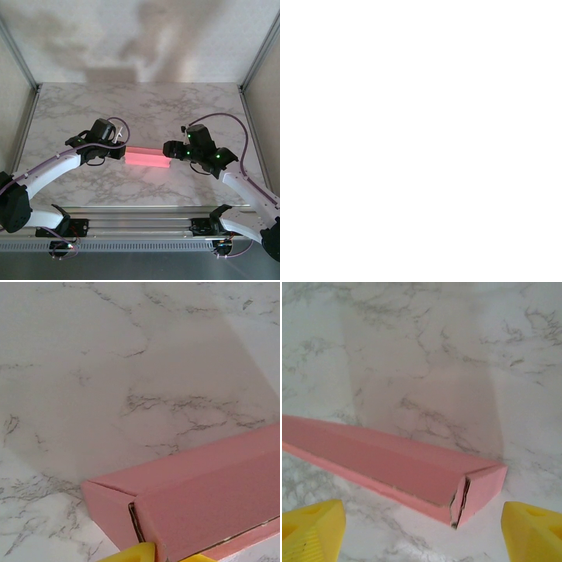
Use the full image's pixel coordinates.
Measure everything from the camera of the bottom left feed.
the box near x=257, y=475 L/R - right
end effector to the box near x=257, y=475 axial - 2.4 cm
